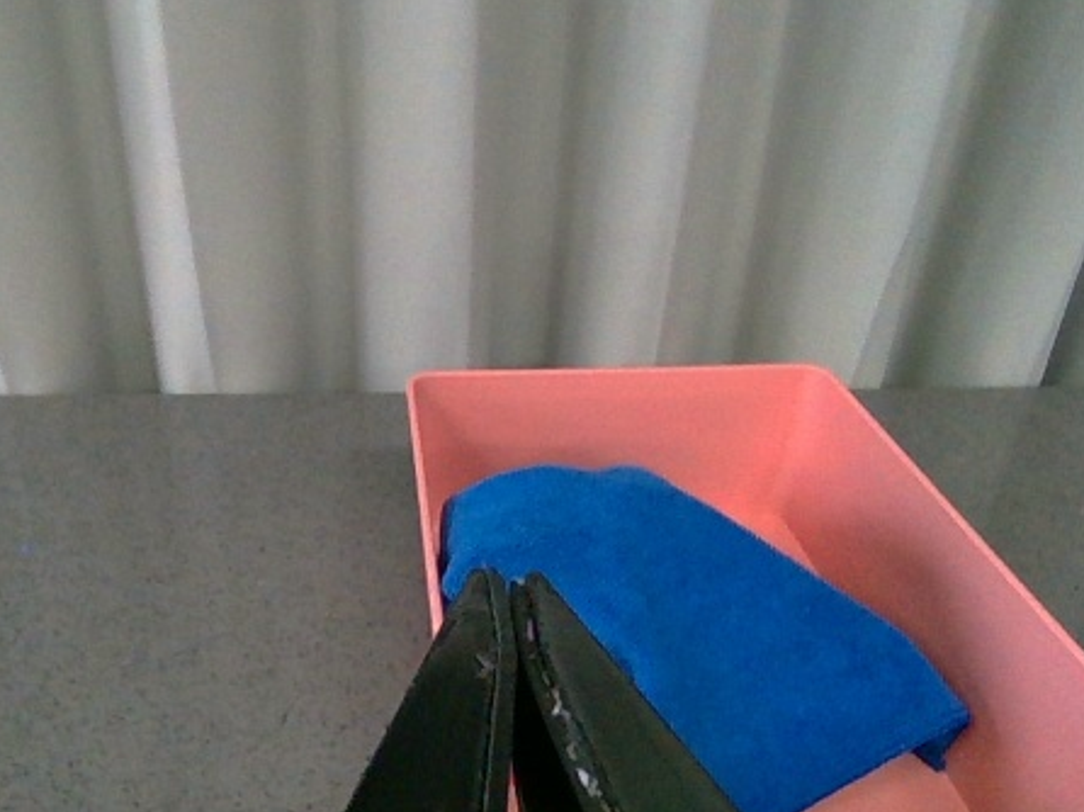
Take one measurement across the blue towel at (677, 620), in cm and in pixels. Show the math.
Physical size ≈ 19.4 cm
Edges: (485, 482), (877, 764)
Size in pixels = √((877 − 485)² + (764 − 482)²) = 483 px
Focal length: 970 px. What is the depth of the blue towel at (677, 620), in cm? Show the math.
Depth = focal length × physical size ÷ size in pixels = 970 × 19.4 ÷ 483 = 39.0 cm
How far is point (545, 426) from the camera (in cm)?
56.9
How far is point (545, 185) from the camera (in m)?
0.687
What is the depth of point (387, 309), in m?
0.717
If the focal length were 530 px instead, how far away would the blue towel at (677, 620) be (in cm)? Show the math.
Depth = focal length × physical size ÷ size in pixels = 530 × 19.4 ÷ 483 = 21.3 cm
